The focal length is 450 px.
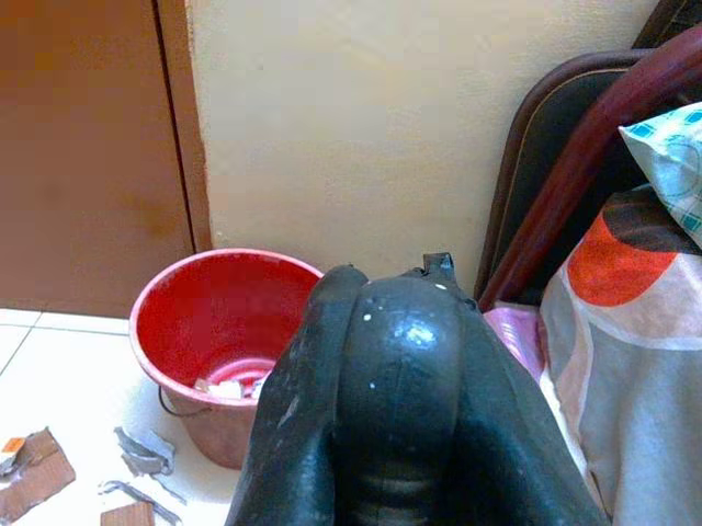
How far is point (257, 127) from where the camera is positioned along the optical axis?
1.943 ft

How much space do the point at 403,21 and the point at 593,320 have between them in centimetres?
38.0

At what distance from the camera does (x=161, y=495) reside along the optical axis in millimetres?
699

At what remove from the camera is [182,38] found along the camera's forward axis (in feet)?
1.72

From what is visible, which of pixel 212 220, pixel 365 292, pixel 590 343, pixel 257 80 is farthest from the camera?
pixel 212 220

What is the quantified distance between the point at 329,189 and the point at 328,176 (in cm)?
2.0

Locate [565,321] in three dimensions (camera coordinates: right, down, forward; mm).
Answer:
(243, 72, 497)

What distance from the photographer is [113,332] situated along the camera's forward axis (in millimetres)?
861

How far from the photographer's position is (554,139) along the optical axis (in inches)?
20.23

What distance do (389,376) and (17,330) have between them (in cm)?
102.5

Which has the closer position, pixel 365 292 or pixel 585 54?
pixel 365 292

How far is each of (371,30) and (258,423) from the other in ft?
1.69

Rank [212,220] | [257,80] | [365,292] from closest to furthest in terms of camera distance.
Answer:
[365,292] → [257,80] → [212,220]

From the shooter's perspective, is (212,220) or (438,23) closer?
(438,23)

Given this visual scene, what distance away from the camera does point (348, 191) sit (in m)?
0.64

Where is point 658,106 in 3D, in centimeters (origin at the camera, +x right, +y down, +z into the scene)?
(28.9, -14.1, 41.1)

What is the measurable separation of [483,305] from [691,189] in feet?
1.02

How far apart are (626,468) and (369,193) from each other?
43.7cm

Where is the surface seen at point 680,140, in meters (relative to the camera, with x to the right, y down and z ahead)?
(0.285, -0.101, 0.379)

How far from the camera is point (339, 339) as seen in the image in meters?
0.07

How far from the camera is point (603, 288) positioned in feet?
1.44

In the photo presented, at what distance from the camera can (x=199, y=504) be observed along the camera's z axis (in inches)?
27.64
